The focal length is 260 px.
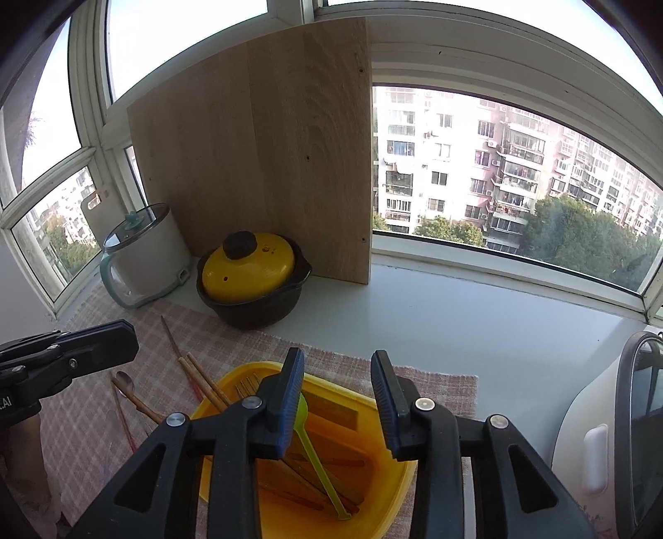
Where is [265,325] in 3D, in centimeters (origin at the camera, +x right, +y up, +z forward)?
(-10.1, -5.6, 36.8)

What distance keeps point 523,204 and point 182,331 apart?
642 millimetres

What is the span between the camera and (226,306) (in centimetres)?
31.3

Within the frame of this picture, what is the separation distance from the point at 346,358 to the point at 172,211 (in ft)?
1.62

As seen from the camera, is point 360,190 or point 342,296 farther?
point 342,296

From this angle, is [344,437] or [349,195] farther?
[349,195]

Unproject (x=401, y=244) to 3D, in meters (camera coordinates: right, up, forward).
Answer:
(0.130, 0.083, 0.475)

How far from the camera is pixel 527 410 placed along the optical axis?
0.24 m

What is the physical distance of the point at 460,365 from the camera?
30.4 cm

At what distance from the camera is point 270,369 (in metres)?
0.18

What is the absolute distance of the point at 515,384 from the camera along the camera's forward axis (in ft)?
0.88

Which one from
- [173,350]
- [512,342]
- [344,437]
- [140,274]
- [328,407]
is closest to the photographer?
[328,407]

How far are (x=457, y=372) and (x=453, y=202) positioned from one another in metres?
0.29

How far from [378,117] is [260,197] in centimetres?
23.7

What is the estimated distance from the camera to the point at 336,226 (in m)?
0.38

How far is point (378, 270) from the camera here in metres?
0.46

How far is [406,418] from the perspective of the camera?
0.236 feet

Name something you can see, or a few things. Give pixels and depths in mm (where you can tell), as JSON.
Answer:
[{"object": "green spoon", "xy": [313, 457]}, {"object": "yellow bin", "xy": [373, 452], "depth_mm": 222}]
